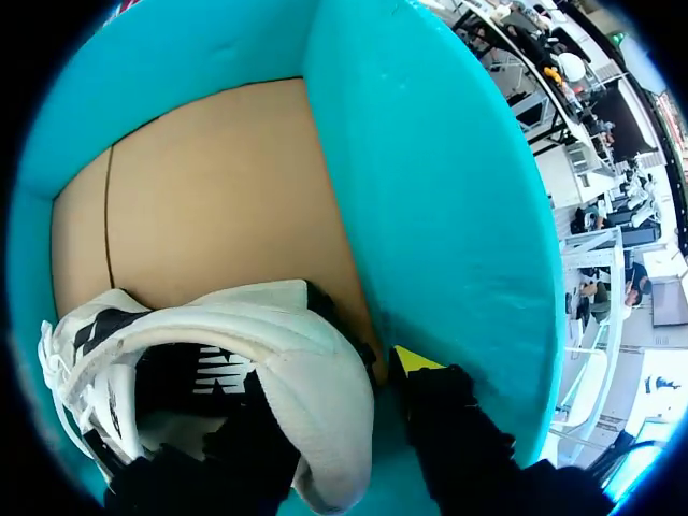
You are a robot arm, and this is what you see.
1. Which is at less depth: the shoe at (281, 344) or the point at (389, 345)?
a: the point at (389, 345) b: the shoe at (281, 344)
b: the shoe at (281, 344)
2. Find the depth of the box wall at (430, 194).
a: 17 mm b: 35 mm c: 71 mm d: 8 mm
c: 71 mm
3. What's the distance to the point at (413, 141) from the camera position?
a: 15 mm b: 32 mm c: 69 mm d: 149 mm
c: 69 mm
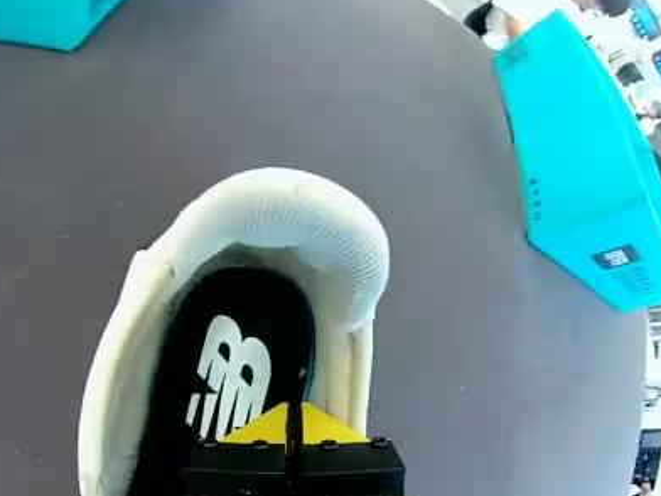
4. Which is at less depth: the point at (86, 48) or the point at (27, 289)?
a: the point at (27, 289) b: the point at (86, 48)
a: the point at (27, 289)
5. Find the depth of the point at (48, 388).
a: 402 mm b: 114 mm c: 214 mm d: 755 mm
b: 114 mm
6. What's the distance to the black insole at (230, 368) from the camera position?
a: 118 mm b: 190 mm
a: 118 mm
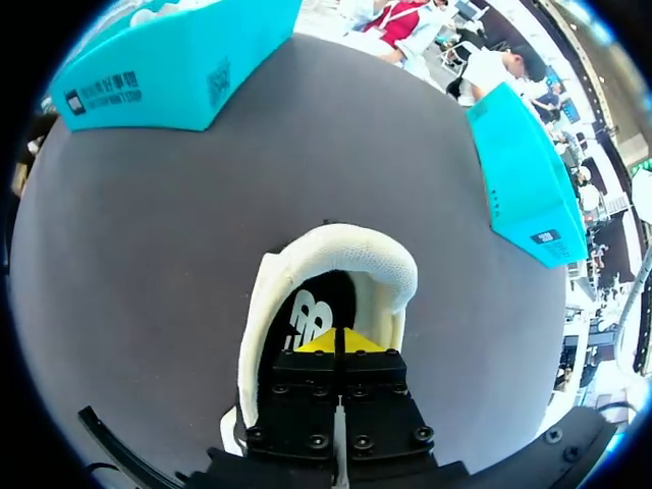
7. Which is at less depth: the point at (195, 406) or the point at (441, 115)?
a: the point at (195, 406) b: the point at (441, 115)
a: the point at (195, 406)
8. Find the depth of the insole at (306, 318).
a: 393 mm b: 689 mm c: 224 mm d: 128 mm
d: 128 mm
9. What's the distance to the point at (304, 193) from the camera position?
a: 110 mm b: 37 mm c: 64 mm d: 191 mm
d: 191 mm
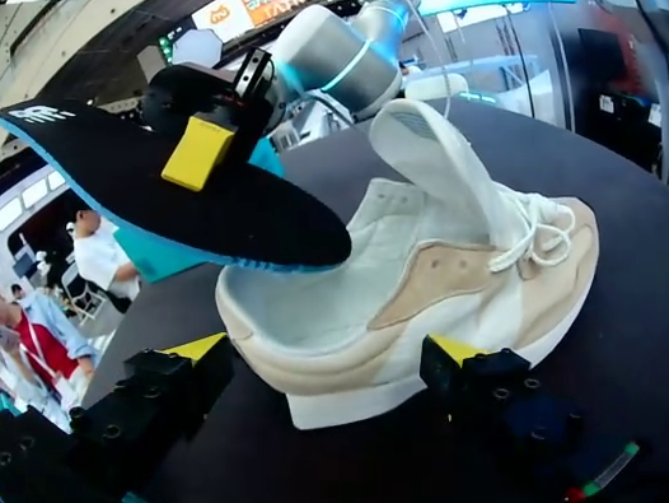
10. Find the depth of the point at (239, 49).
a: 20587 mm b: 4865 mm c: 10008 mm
b: 4865 mm
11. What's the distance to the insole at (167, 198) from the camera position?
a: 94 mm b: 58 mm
a: 94 mm
